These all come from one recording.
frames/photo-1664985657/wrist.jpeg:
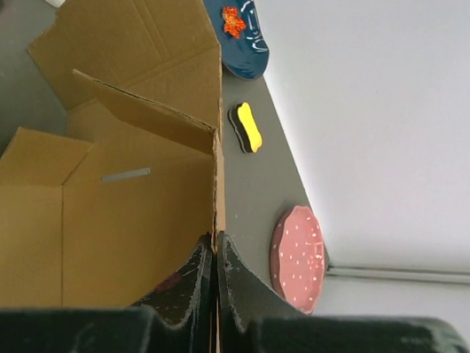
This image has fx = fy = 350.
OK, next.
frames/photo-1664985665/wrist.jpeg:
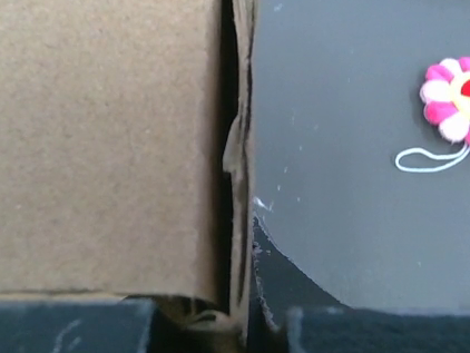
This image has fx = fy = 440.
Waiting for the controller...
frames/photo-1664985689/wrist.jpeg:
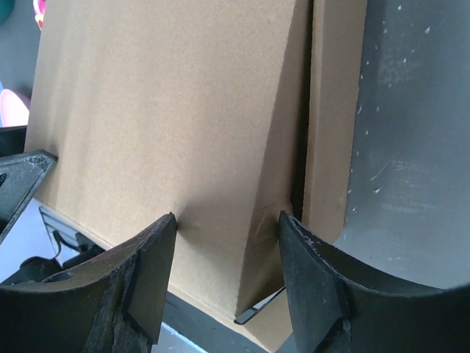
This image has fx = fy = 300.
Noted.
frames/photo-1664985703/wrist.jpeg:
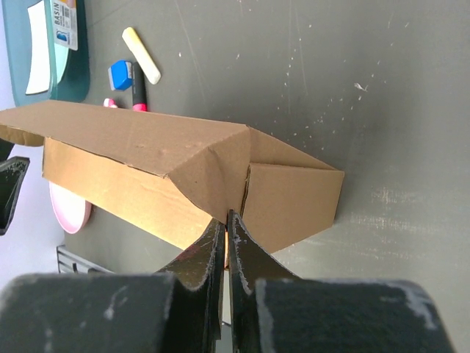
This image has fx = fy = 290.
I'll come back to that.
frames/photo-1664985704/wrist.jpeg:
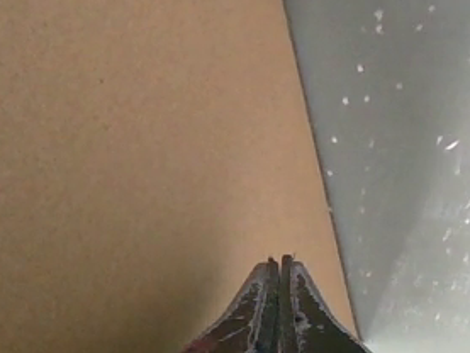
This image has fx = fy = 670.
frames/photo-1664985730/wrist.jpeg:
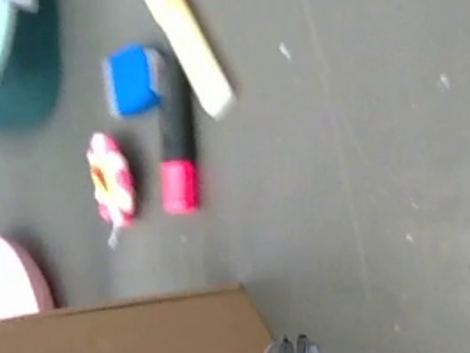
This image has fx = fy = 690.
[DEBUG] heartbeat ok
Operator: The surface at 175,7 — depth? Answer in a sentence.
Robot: The z-distance from the camera to the surface at 175,7 is 47.1 centimeters.
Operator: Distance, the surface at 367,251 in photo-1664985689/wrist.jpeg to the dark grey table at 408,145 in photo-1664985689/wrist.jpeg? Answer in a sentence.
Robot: The straight-line distance between the surface at 367,251 in photo-1664985689/wrist.jpeg and the dark grey table at 408,145 in photo-1664985689/wrist.jpeg is 8.4 centimeters.
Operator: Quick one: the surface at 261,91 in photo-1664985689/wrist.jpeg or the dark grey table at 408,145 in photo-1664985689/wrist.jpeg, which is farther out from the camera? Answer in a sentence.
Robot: Of the dark grey table at 408,145 in photo-1664985689/wrist.jpeg and the surface at 261,91 in photo-1664985689/wrist.jpeg, the more remote from the camera is the dark grey table at 408,145 in photo-1664985689/wrist.jpeg.
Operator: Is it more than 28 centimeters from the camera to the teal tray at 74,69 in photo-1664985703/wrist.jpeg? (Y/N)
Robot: Y
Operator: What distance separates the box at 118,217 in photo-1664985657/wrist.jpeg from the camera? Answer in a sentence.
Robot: Along the camera's viewing axis, the box at 118,217 in photo-1664985657/wrist.jpeg is 22.7 centimeters out.
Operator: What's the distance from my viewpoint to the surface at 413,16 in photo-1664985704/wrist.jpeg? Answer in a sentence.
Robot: From the lens, the surface at 413,16 in photo-1664985704/wrist.jpeg is about 17.9 centimeters away.
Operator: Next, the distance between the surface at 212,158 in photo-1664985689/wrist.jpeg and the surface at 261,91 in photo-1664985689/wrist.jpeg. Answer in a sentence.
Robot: The segment joining the surface at 212,158 in photo-1664985689/wrist.jpeg and the surface at 261,91 in photo-1664985689/wrist.jpeg has a length of 3.8 centimeters.
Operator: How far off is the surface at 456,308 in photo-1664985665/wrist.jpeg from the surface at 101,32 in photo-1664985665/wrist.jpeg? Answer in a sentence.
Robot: The surface at 456,308 in photo-1664985665/wrist.jpeg lies at a distance from the surface at 101,32 in photo-1664985665/wrist.jpeg of about 24.0 centimeters.
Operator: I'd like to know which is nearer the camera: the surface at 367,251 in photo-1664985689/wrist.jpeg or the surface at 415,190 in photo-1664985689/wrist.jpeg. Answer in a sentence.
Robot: Weighing the surface at 367,251 in photo-1664985689/wrist.jpeg against the surface at 415,190 in photo-1664985689/wrist.jpeg for camera distance, the nearer is the surface at 415,190 in photo-1664985689/wrist.jpeg.
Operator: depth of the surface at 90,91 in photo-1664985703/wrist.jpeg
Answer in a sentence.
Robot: From where the picture was taken, the surface at 90,91 in photo-1664985703/wrist.jpeg is about 61.6 centimeters away.
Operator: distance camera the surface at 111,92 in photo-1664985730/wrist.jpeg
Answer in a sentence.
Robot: The distance between the camera and the surface at 111,92 in photo-1664985730/wrist.jpeg comes out to 52.5 centimeters.
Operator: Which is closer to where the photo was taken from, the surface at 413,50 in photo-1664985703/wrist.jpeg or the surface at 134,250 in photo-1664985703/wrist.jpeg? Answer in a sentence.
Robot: Looking at the surface at 413,50 in photo-1664985703/wrist.jpeg and the surface at 134,250 in photo-1664985703/wrist.jpeg, what sits nearer the lens is the surface at 413,50 in photo-1664985703/wrist.jpeg.
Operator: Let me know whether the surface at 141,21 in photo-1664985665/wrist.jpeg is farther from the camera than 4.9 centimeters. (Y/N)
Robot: Y
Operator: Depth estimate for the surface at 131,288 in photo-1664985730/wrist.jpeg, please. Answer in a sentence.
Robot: The surface at 131,288 in photo-1664985730/wrist.jpeg lies at roughly 56.0 centimeters from the camera.
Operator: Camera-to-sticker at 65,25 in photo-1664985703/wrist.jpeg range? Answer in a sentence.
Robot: The sticker at 65,25 in photo-1664985703/wrist.jpeg appears at a camera distance of 55.4 centimeters.
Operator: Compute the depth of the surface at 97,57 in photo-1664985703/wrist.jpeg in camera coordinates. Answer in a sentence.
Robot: From where the picture was taken, the surface at 97,57 in photo-1664985703/wrist.jpeg is about 58.3 centimeters away.
